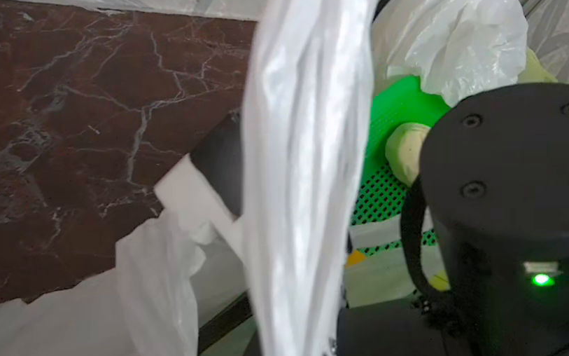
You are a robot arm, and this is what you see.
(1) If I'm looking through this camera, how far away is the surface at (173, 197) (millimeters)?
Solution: 184 millimeters
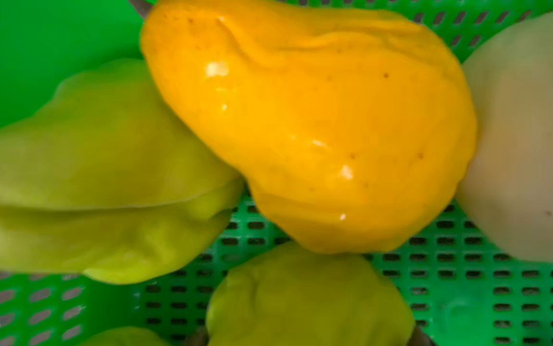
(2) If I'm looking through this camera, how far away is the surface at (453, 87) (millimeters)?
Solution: 76 millimeters
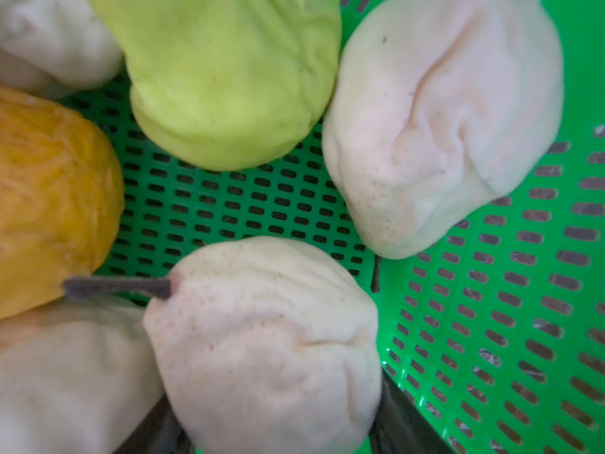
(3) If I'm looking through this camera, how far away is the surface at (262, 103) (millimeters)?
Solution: 65 millimeters
